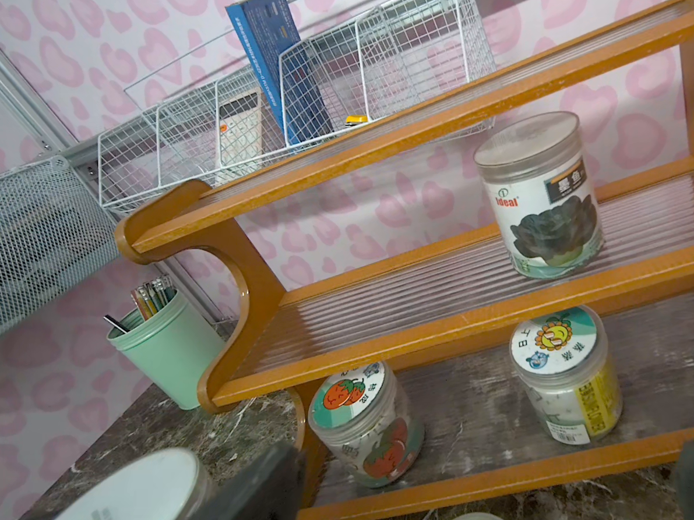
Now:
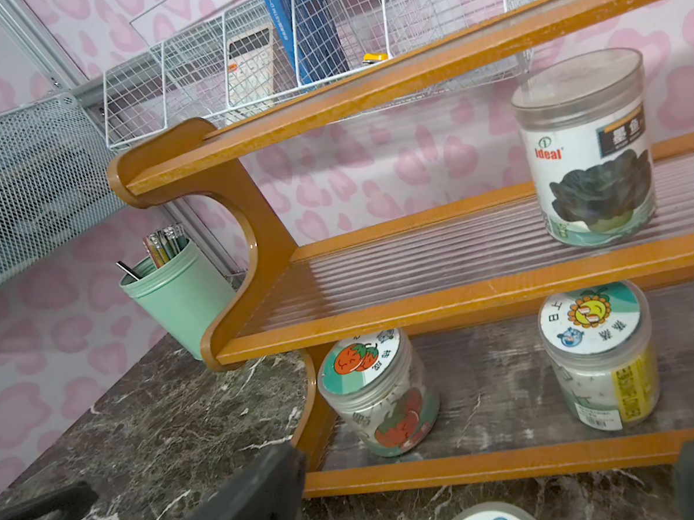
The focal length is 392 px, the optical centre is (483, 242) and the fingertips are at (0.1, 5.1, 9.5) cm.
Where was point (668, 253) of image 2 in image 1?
[612, 281]
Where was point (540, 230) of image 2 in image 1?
[508, 265]
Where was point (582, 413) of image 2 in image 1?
[554, 430]
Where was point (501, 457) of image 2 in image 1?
[482, 477]
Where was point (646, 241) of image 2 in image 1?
[597, 271]
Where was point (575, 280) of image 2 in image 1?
[536, 309]
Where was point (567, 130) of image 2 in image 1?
[521, 182]
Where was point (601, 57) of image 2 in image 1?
[548, 120]
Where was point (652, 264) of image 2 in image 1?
[599, 291]
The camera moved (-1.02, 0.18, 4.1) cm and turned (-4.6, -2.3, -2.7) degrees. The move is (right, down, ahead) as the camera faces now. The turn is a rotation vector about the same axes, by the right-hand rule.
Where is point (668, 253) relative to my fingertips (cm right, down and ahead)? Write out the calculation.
Same point in image 1: (612, 281)
Lens distortion: small
Without the rotation = (612, 281) rotated by (4.6, 2.3, 2.7) degrees = (628, 256)
Shift in x = 628 - 668 = -40 px
Pixels from centre = 628 - 483 = 145 px
Depth = (focal length * move right - pixels from centre * move ahead) / shift = (392 * (-1.02) - 145 * 4.1) / (-40) = (-399.84 - 594.5) / (-40) = -994.34 / (-40) = 24.9 cm
Right of the camera = (x - centre x) * depth / focal length = (668 - 483) * 24.9 / 392 = 11.8 cm
Down from the camera = (y - centre y) * depth / focal length = (253 - 242) * 24.9 / 392 = 0.7 cm
From the fingertips = (right, down, depth) - fingertips = (11.8, 0.7, 24.9) - (0.1, 5.1, 9.5) = (11.7, -4.4, 15.4) cm
Would the fingertips close on that exact spot? no
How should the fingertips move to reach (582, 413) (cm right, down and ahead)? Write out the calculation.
Same point in image 1: (554, 430)
Lens distortion: small
Without the rotation = (554, 430) rotated by (4.6, 2.3, 2.7) degrees = (560, 397)
Shift in x = 560 - 582 = -22 px
Pixels from centre = 560 - 483 = 77 px
Depth = (focal length * move right - pixels from centre * move ahead) / shift = (392 * (-1.02) - 77 * 4.1) / (-22) = (-399.84 - 315.7) / (-22) = -715.54 / (-22) = 32.5 cm
Right of the camera ~ 8.2 cm
Down from the camera ~ 13.2 cm
From the fingertips = (right, down, depth) - fingertips = (8.2, 13.2, 32.5) - (0.1, 5.1, 9.5) = (8.1, 8.1, 23.0) cm
Would the fingertips close on that exact spot? no
